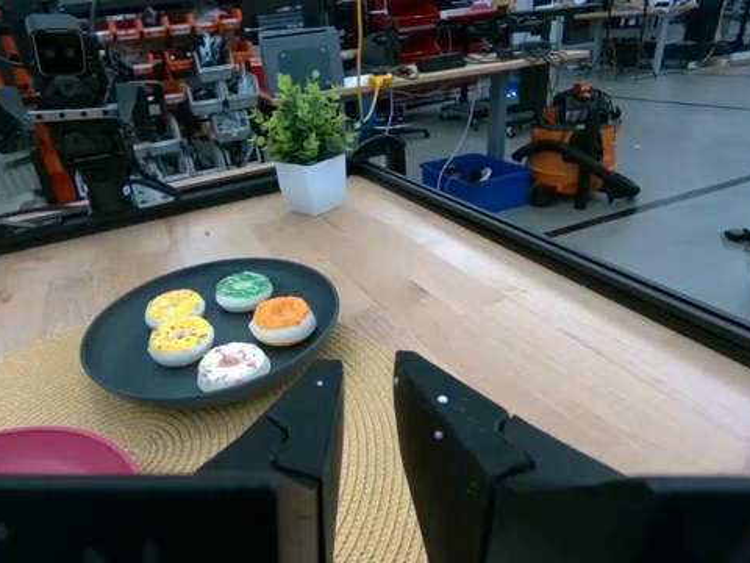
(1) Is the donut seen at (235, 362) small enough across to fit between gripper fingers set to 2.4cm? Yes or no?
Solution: No.
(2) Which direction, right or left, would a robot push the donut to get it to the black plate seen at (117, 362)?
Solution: Left.
